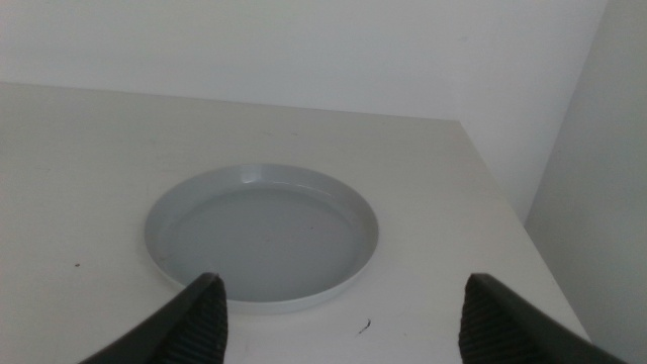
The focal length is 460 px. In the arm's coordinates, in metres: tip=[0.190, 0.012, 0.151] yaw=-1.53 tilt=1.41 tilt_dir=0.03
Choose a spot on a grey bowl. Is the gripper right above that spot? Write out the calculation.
Grey bowl: pixel (262, 233)
Going straight down, the gripper lands: below the picture
Offset right in the picture ~ -0.050 m
Offset up in the picture ~ 0.232 m
Picture right, in the arm's axes = (cos(yaw), sin(yaw)) = (cos(-1.53), sin(-1.53)) = (0.041, -0.999)
Picture up, in the arm's axes = (-sin(yaw), cos(yaw)) = (0.999, 0.041)
Move = offset right * picture right + offset up * picture up = -0.050 * (0.041, -0.999) + 0.232 * (0.999, 0.041) = (0.230, 0.059) m
Target = tip + move = (0.190, 0.012) + (0.230, 0.059) = (0.420, 0.071) m
Length of the move = sqrt(0.230**2 + 0.059**2) = 0.237 m
Lined up (within 0.02 m)? 0.237 >= 0.02, so no
